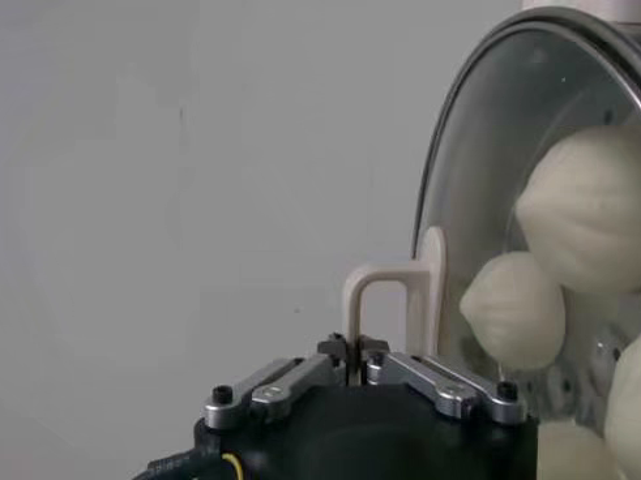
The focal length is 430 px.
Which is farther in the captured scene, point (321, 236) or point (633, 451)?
point (321, 236)

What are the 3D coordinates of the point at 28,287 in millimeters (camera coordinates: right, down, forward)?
(-348, 57, 513)

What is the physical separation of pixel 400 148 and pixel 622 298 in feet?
1.07

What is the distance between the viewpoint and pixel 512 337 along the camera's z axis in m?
0.26

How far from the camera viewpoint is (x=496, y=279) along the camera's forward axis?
0.27 m

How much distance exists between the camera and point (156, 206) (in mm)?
501

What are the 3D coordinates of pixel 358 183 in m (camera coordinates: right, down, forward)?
(0.044, -0.066, 0.502)

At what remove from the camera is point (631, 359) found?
147 mm

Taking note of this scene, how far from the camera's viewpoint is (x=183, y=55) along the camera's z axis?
0.48 metres

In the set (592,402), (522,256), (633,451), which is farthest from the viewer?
(522,256)

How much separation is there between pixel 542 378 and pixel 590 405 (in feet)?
0.14

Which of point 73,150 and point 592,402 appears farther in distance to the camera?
point 73,150

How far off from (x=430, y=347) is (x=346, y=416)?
9.6 cm

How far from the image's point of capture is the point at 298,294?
0.52 metres

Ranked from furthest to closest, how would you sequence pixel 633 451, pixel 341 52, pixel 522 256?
pixel 341 52 > pixel 522 256 > pixel 633 451

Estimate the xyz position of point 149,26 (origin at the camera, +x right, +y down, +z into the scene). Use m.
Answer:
(-0.188, -0.235, 0.475)

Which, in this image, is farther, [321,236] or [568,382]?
[321,236]

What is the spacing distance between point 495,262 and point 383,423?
16.4 centimetres

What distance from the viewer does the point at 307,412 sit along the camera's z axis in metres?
0.16

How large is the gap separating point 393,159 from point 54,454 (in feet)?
1.84

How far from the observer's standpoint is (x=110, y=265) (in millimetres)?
508

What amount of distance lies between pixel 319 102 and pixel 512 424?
1.350 ft

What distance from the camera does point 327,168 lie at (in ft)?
1.64
